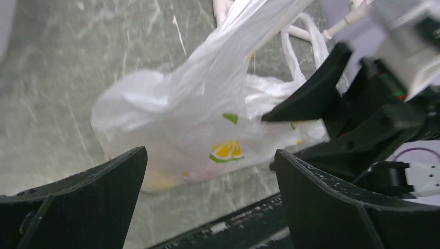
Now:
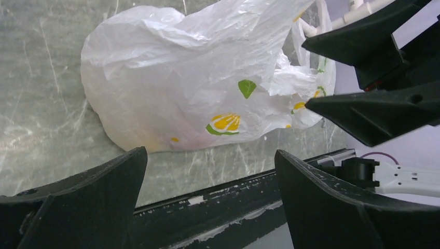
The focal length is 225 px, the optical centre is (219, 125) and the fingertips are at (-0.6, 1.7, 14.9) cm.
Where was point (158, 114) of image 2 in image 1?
[163, 156]
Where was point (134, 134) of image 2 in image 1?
[149, 178]
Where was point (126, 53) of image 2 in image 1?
[118, 119]
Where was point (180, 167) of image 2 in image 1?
[198, 197]
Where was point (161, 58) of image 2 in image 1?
[143, 119]
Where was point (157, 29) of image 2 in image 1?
[132, 102]
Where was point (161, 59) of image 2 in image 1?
[143, 120]
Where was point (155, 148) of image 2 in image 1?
[172, 184]
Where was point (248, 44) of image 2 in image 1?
[213, 91]
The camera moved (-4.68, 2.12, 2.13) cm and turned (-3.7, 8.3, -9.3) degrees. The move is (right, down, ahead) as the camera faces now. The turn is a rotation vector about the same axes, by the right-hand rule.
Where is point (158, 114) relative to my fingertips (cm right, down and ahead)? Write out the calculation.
In image 1: (163, 156)
Lens distortion: small
Corrected for the turn = (163, 156) rotated by (3.7, -8.3, 9.3) degrees = (124, 130)
Disparity in x = 124 - 158 = -34 px
Pixels from centre = 124 - 219 = -95 px
Depth = (focal length * move right - pixels from centre * move ahead) / disparity = (225 * (-4.68) - (-95) * 2.13) / (-34) = (-1053 - (-202.35)) / (-34) = -850.65 / (-34) = 25.0 cm
Right of the camera = (x - centre x) * depth / focal length = (158 - 219) * 25.0 / 225 = -6.8 cm
Down from the camera = (y - centre y) * depth / focal length = (114 - 125) * 25.0 / 225 = -1.2 cm
From the fingertips = (right, down, depth) - fingertips = (-6.8, -1.2, 25.0) - (-0.6, 1.7, 14.9) = (-6.2, -2.9, 10.1) cm
Would closing now pinch that exact spot? no
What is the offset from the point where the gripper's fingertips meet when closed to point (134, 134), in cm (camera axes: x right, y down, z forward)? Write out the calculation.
In image 1: (149, 178)
Lens distortion: small
Corrected for the turn = (149, 178) rotated by (3.7, -8.3, 9.3) degrees = (105, 150)
Disparity in x = 105 - 134 = -29 px
Pixels from centre = 105 - 219 = -114 px
Depth = (focal length * move right - pixels from centre * move ahead) / disparity = (225 * (-4.68) - (-114) * 2.13) / (-29) = (-1053 - (-242.82)) / (-29) = -810.18 / (-29) = 27.9 cm
Right of the camera = (x - centre x) * depth / focal length = (134 - 219) * 27.9 / 225 = -10.5 cm
Down from the camera = (y - centre y) * depth / focal length = (134 - 125) * 27.9 / 225 = 1.1 cm
From the fingertips = (right, down, depth) - fingertips = (-10.5, 1.1, 27.9) - (-0.6, 1.7, 14.9) = (-9.9, -0.6, 13.0) cm
Would closing now pinch that exact spot? no
